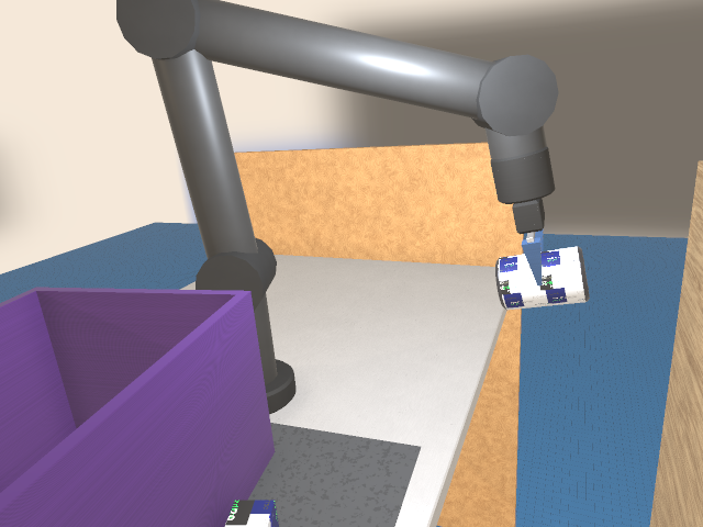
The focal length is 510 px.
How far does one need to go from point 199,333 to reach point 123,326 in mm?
199

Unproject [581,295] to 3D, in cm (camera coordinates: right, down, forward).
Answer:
(29.3, 4.1, 64.4)

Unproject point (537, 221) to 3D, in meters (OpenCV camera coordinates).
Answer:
(0.232, -0.053, 0.631)

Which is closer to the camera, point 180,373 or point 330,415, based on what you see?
point 180,373

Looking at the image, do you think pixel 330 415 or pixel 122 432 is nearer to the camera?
pixel 122 432

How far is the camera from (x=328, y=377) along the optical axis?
2.645 feet

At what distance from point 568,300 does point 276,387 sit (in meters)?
0.41

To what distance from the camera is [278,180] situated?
4.606ft

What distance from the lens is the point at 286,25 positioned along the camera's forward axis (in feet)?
1.91

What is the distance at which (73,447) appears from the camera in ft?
1.07

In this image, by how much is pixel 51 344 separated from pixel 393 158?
2.808 feet

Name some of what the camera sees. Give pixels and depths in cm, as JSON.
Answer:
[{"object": "can", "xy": [555, 280], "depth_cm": 64.7}]

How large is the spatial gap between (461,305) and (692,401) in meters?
0.46

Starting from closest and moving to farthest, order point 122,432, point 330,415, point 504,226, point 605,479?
point 122,432
point 330,415
point 504,226
point 605,479

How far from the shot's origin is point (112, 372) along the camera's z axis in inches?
25.53

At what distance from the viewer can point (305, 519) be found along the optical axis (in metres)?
0.53

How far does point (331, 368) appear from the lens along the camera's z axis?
2.729 ft

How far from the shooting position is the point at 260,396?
1.972ft
